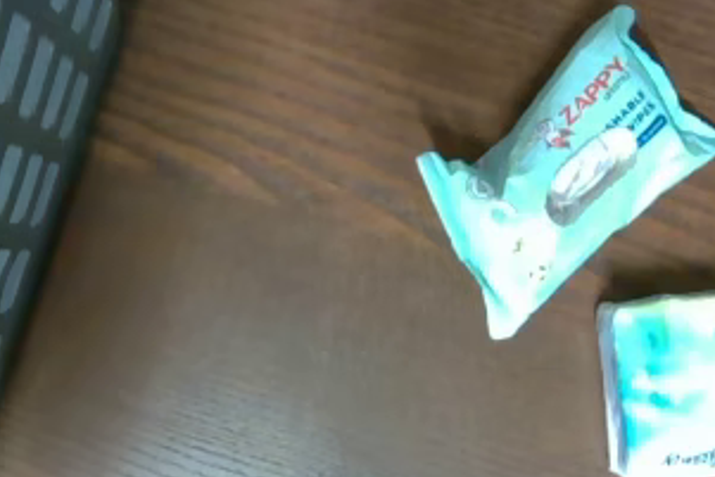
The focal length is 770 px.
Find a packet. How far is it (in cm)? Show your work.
Position in the image: (606, 143)
Endpoints: (456, 253), (674, 88)
Span in the image = sqrt((674 - 456)^2 + (253 - 88)^2) = 273 px
Physical span ≈ 10.5 cm
Depth = focal length * physical span / span in the image = 770 * 10.5 / 273 = 29.6 cm
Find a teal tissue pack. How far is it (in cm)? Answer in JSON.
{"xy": [671, 335], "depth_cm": 30.7}
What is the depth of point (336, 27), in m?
0.34
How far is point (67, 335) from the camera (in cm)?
35.6
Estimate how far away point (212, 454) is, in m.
0.35
